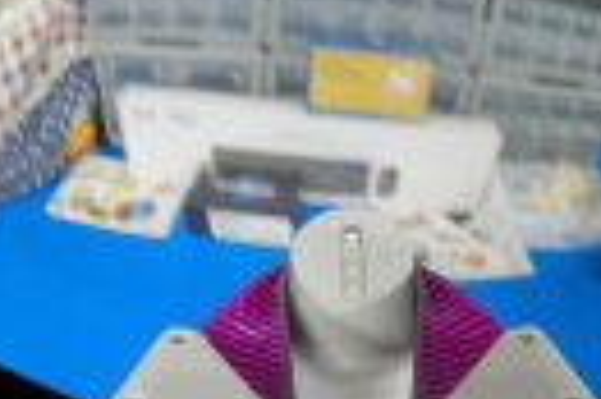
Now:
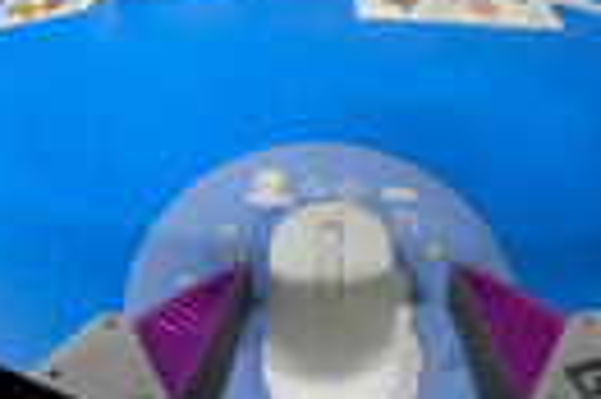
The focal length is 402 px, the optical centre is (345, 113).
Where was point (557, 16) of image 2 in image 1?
[531, 261]
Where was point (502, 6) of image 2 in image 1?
[489, 258]
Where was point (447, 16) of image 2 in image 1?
[448, 272]
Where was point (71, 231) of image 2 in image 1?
out of view
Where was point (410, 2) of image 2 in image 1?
[422, 261]
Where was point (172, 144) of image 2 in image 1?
hidden
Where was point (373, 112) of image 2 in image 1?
hidden
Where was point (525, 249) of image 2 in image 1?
out of view
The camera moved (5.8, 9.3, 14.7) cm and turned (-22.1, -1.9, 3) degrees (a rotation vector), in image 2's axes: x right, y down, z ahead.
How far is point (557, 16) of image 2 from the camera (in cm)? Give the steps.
In image 1: (531, 261)
Lens distortion: too large to triangulate
Estimated depth ≈ 37.2 cm
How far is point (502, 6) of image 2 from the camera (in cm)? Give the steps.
In image 1: (489, 258)
Lens distortion: too large to triangulate
Estimated depth ≈ 37.2 cm
